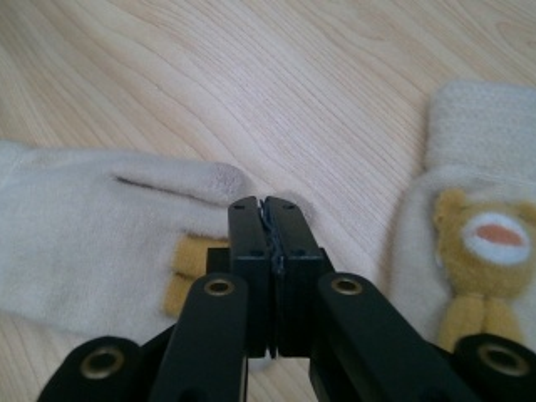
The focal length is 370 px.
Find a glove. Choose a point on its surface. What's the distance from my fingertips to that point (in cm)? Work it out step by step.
Where the fingertips would meet: at (259, 222), depth ≈ 11.2 cm
Glove: at (42, 230), depth ≈ 15.9 cm
Ahead = object depth − fingertip depth = 15.9 − 11.2 = 4.7 cm
Right of the fingertips ≈ -9.1 cm
Down from the fingertips ≈ 0.6 cm
Distance = √(ahead² + right² + down²) = √(4.7² + (-9.1)² + 0.6²) = 10.3 cm
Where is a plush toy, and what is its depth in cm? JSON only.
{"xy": [488, 247], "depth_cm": 14.0}
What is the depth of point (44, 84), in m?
0.209
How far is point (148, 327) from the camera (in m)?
0.150
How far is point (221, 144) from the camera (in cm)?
19.2
